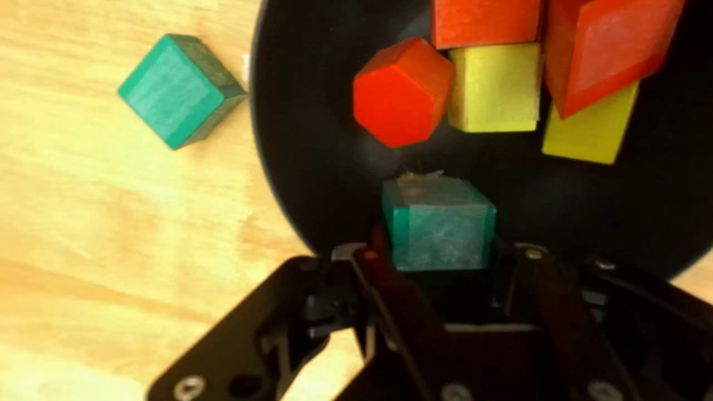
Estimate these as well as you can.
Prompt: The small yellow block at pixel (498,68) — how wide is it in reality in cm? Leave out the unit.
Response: 3.3

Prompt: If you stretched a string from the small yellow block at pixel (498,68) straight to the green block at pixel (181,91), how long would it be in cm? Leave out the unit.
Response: 13.8

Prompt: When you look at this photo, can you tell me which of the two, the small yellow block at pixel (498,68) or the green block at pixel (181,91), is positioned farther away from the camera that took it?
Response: green block

